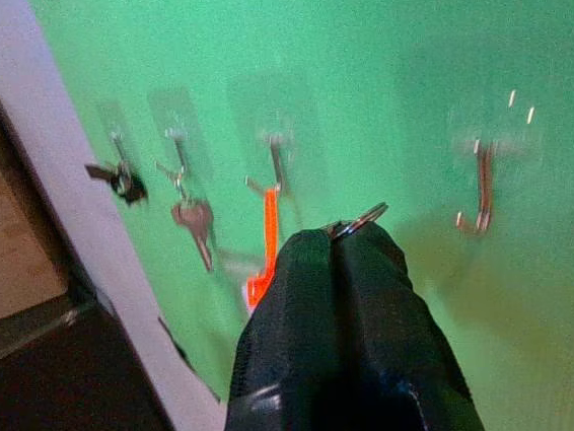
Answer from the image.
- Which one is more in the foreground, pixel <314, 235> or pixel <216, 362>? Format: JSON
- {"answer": "pixel <314, 235>"}
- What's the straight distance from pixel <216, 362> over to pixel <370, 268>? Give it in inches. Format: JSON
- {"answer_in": 13.1}
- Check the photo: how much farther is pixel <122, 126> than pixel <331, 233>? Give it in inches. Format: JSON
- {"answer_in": 7.8}
